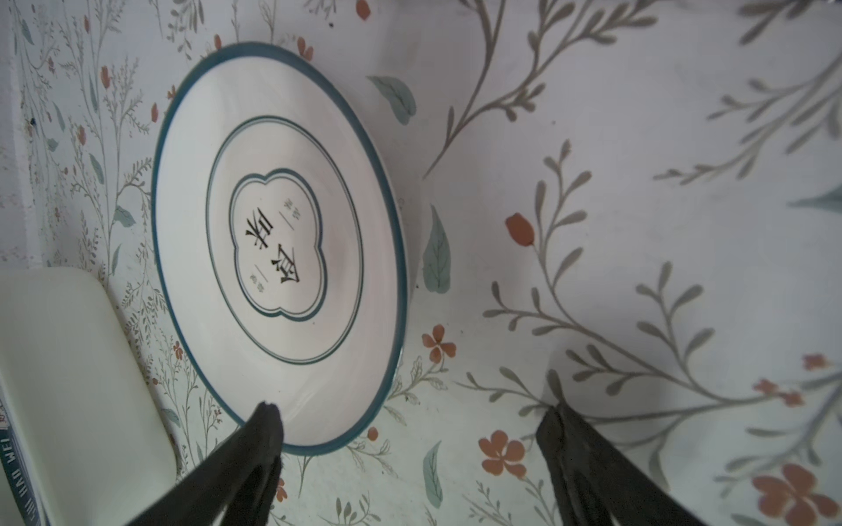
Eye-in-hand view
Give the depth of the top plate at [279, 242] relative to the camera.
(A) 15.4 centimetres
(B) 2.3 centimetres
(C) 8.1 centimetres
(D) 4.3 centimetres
(A)

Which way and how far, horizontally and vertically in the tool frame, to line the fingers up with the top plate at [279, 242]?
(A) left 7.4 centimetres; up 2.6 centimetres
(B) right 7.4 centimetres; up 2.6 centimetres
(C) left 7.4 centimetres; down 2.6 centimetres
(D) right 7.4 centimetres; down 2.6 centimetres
(A)

